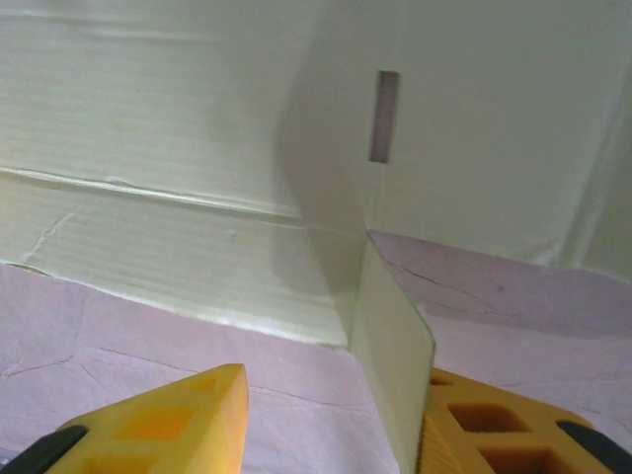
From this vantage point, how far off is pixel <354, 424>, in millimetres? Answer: It's roughly 132 mm from the lens.
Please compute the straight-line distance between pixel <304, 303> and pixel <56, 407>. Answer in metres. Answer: It comes to 0.150 m.
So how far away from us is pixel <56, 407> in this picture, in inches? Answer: 7.2 in.
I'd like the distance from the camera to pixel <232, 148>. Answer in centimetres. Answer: 10.2 cm, roughly.
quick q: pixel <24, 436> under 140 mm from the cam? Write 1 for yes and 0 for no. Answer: 0
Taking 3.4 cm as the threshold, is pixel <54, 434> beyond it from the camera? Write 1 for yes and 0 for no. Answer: 1
